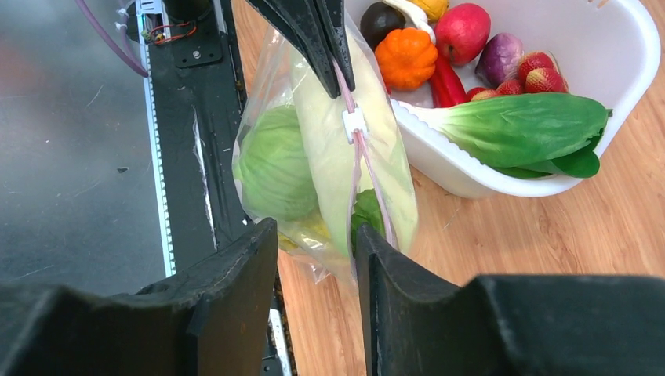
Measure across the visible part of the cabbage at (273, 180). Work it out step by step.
Actual size ≈ 8.2 cm
Endpoints: (258, 118), (283, 219)
Size in pixels = sqrt((283 - 258)^2 + (219 - 118)^2) = 104 px
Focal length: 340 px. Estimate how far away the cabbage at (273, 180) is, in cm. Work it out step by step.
Distance from the camera = focal length * actual size / size in pixels = 340 * 8.2 / 104 = 26.8 cm
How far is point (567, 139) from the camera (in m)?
0.291
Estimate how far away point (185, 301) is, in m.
0.063
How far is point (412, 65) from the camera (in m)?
0.434
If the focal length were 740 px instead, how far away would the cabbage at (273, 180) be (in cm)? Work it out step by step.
Distance from the camera = focal length * actual size / size in pixels = 740 * 8.2 / 104 = 58.3 cm
